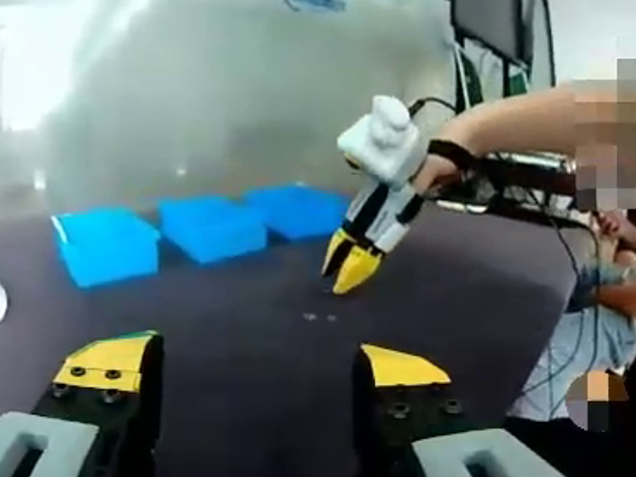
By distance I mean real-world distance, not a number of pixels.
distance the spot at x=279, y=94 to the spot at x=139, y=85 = 34.5 cm
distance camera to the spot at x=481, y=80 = 98.5 cm
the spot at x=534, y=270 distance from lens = 49.0 cm
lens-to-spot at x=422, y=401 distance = 8.6 cm
